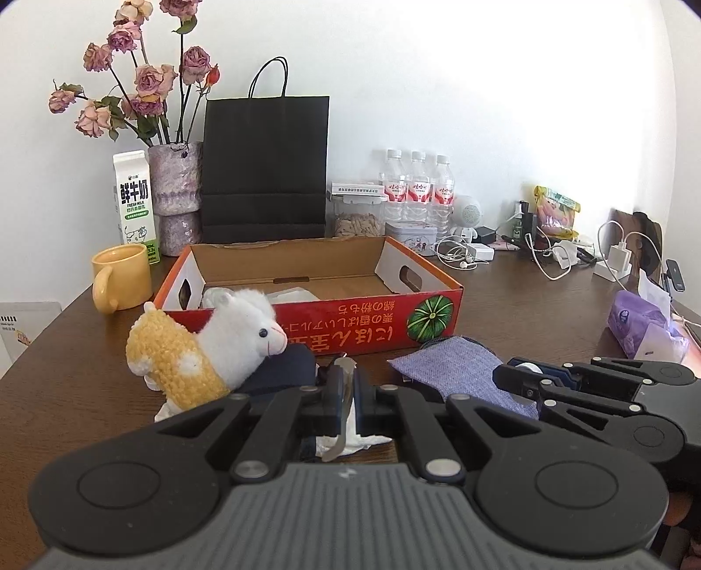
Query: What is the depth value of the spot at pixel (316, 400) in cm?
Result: approx. 10 centimetres
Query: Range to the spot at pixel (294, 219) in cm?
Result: approx. 65 centimetres
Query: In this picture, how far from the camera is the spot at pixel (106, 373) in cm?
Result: approx. 28 centimetres
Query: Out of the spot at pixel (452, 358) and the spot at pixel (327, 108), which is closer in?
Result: the spot at pixel (452, 358)
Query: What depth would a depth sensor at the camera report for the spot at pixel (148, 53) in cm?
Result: approx. 51 centimetres
